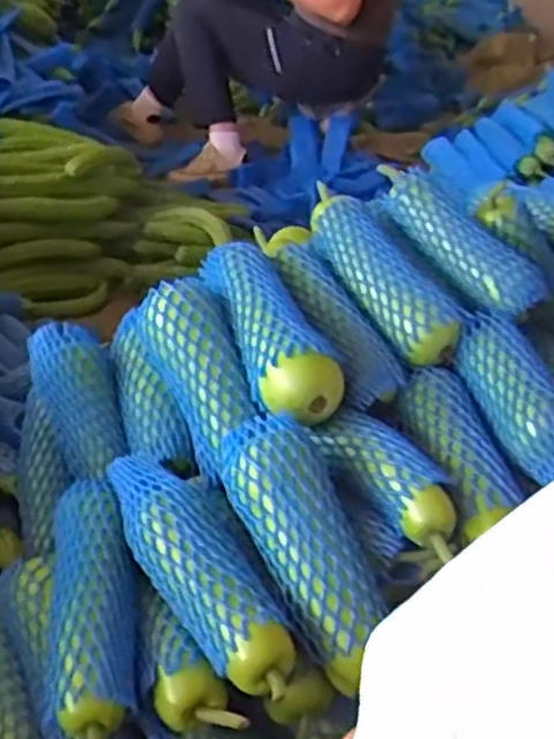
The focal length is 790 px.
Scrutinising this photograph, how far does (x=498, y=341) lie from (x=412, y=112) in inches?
72.80

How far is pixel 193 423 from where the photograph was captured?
30.61 inches

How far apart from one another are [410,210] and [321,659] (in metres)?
0.513

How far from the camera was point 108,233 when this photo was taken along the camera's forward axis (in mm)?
1549

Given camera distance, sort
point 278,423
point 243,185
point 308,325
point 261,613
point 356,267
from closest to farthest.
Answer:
point 261,613
point 278,423
point 308,325
point 356,267
point 243,185

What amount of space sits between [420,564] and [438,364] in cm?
22.3

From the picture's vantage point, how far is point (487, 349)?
0.795 metres

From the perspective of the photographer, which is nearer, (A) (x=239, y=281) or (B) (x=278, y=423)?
(B) (x=278, y=423)

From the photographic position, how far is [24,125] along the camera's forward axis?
1.661 metres

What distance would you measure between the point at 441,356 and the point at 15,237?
98.2 centimetres

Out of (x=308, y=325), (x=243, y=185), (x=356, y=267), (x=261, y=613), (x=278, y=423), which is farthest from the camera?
(x=243, y=185)

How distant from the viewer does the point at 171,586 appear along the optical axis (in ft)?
2.110

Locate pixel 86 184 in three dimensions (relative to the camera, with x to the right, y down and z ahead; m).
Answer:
(-0.363, -0.352, 1.523)

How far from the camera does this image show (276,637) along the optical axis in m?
0.595

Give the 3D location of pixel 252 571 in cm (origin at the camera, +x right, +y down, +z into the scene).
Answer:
(-2.0, 16.7, 64.8)

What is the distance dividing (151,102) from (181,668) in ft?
5.964

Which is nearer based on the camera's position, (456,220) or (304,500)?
(304,500)

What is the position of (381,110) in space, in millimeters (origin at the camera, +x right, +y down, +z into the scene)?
(301, -752, 2378)

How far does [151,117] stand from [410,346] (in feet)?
5.163

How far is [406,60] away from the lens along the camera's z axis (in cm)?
242.7

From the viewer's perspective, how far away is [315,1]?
1805mm

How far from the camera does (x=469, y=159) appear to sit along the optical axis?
1.519 m

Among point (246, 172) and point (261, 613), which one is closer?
point (261, 613)
